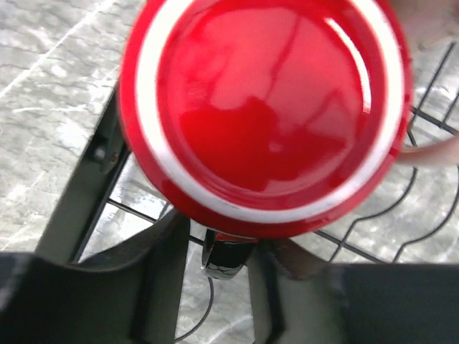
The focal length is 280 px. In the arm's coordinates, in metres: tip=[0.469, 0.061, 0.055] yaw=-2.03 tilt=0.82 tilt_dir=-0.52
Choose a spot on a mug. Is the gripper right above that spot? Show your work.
Mug: pixel (265, 109)
Going straight down, the gripper lands at: (217, 207)
Offset right in the picture ≈ 0.013 m
Offset up in the picture ≈ 0.041 m
Picture right, in the arm's axes = (cos(yaw), sin(yaw)) = (cos(-2.03), sin(-2.03)) = (-0.443, -0.896)
Picture up, in the arm's axes = (-sin(yaw), cos(yaw)) = (0.896, -0.443)
Move = offset right × picture right + offset up × picture up = 0.013 × (-0.443, -0.896) + 0.041 × (0.896, -0.443) = (0.031, -0.030) m
Target = tip + move = (0.469, 0.061) + (0.031, -0.030) = (0.500, 0.031) m
Length of the move = √(0.031² + (-0.030)²) = 0.043 m
Lined up (within 0.02 m)? 0.043 ≥ 0.02, so no
